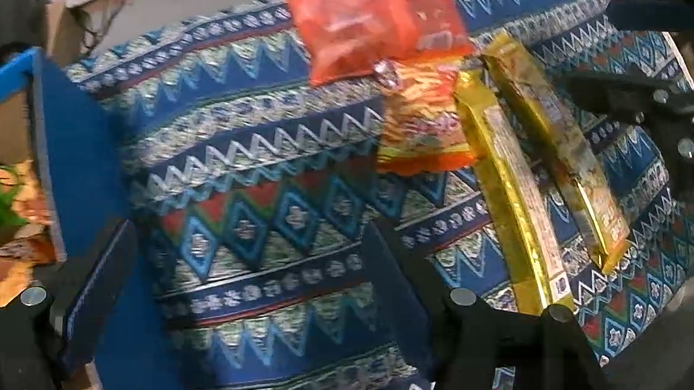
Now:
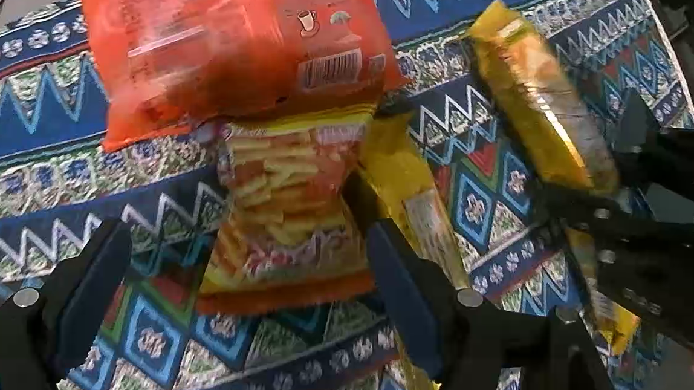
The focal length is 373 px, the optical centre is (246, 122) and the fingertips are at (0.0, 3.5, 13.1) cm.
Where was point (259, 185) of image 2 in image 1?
[414, 89]
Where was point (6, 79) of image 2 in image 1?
[229, 45]
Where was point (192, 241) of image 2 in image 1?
[365, 141]
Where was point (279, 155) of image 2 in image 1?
[421, 75]
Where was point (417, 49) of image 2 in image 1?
[480, 36]
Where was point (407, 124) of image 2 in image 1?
[478, 76]
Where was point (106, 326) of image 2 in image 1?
[314, 196]
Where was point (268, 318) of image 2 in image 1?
[413, 188]
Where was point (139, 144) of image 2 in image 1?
[328, 85]
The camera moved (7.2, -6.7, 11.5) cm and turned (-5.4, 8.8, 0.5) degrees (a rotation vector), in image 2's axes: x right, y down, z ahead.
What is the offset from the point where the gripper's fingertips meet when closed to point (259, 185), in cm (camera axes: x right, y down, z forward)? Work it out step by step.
Same point in image 1: (414, 89)
Lens distortion: small
Without the rotation = (414, 89) rotated by (5.4, -8.8, -0.5) degrees = (350, 55)
Disparity in y = 55 − 185 = -130 px
Pixels from centre = 55 − 122 = -67 px
Depth = (focal length × move down − pixels from centre × move ahead) / disparity = (373 × (-6.7) − (-67) × 11.5) / (-130) = (-2499.1 − (-770.5)) / (-130) = -1728.6 / (-130) = 13.3 cm
Right of the camera = (x − centre x) × depth / focal length = (259 − 246) × 13.3 / 373 = 0.5 cm
Down from the camera = (y − centre y) × depth / focal length = (185 − 122) × 13.3 / 373 = 2.2 cm
Offset = (right, down, depth) − fingertips = (0.5, 2.2, 13.3) − (0.0, 3.5, 13.1) = (0.5, -1.3, 0.2) cm
Would the fingertips close on that exact spot? maybe
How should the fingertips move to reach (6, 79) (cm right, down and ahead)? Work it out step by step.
Same point in image 1: (229, 45)
Lens distortion: too large to triangulate
Estimated depth ≈ 17.2 cm
Right of the camera ≈ -13.2 cm
Down from the camera ≈ -2.4 cm
Offset = (right, down, depth) − fingertips = (-13.2, -2.4, 17.2) − (0.0, 3.5, 13.1) = (-13.2, -5.9, 4.1) cm
Would the fingertips close on that exact spot? no
